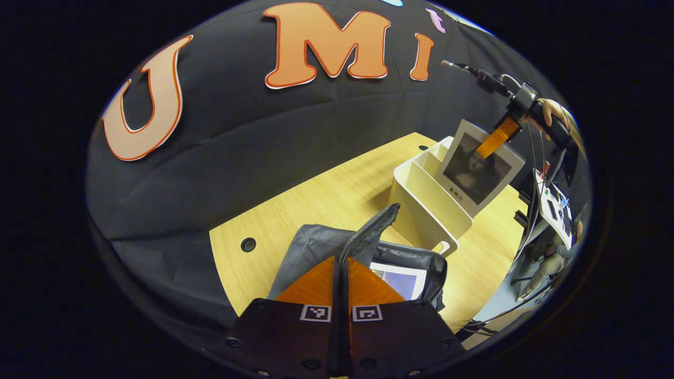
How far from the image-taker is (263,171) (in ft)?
1.476

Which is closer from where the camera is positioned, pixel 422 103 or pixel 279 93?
pixel 279 93

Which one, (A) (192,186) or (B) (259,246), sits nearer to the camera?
(A) (192,186)

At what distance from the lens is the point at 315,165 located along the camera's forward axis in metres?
0.580

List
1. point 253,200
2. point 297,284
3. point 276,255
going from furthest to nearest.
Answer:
1. point 253,200
2. point 276,255
3. point 297,284

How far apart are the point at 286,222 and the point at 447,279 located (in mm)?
508

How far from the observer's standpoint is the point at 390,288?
0.087 meters

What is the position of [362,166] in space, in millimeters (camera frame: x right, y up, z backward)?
(105, 123, -669)

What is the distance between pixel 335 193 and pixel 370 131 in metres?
0.316

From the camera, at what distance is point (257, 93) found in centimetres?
26.7

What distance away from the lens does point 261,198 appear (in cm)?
53.3

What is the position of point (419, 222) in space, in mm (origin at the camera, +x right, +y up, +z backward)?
(193, -78, -349)

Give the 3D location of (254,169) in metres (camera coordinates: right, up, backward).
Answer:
(-0.228, 0.073, -0.424)

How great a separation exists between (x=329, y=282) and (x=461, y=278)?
449mm

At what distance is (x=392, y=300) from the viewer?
0.074 metres

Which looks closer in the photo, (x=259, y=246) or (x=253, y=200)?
(x=259, y=246)

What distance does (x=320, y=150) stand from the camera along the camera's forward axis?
0.534m

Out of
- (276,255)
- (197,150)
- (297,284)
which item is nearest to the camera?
(297,284)

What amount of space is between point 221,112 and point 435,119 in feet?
3.230

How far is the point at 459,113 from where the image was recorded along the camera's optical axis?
0.612 m

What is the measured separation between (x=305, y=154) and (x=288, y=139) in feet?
0.310

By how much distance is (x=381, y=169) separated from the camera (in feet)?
2.120

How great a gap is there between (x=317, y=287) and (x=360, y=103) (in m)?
0.548
